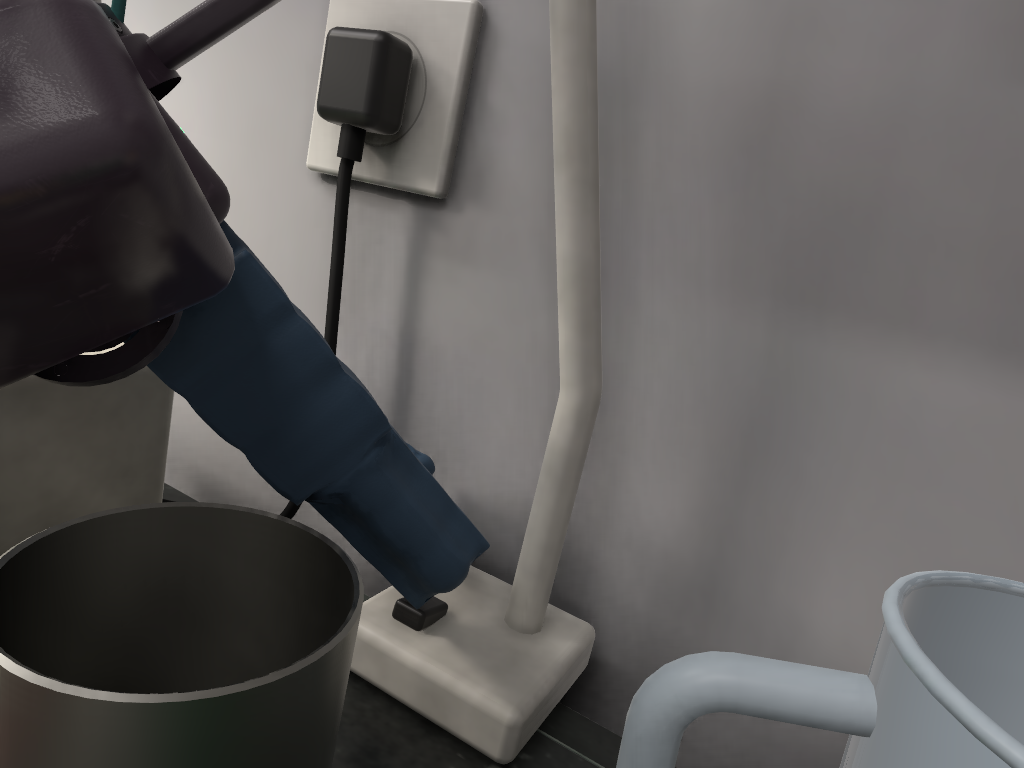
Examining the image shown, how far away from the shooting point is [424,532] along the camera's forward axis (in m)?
0.229

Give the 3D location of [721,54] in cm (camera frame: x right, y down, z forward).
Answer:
(7.7, -12.2, 24.7)

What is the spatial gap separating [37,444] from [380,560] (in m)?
0.141

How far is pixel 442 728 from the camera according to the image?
235 millimetres

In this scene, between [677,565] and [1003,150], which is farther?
[677,565]

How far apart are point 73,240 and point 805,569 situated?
0.248m

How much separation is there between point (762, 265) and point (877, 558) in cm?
11.3

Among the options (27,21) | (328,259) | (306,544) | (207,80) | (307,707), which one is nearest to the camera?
(27,21)

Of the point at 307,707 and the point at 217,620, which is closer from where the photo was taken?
the point at 307,707

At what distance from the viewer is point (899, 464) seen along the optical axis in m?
0.233

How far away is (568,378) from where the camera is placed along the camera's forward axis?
0.792 feet

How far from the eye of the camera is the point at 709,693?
11.2 cm

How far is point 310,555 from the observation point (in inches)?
6.51

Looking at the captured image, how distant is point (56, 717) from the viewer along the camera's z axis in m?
0.103

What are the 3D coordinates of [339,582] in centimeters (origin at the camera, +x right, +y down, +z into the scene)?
(-4.0, 4.7, 15.7)

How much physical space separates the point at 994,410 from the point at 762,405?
72mm

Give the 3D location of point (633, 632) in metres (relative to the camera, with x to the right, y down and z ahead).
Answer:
(0.052, 0.106, 0.286)

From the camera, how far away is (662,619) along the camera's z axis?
0.916 ft

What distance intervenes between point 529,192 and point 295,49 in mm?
156

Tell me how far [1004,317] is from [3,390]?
34.0cm

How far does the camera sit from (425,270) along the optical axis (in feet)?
1.041

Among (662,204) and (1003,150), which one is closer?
(1003,150)

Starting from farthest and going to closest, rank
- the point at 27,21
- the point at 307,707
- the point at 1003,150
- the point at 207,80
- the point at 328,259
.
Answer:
1. the point at 207,80
2. the point at 328,259
3. the point at 1003,150
4. the point at 307,707
5. the point at 27,21
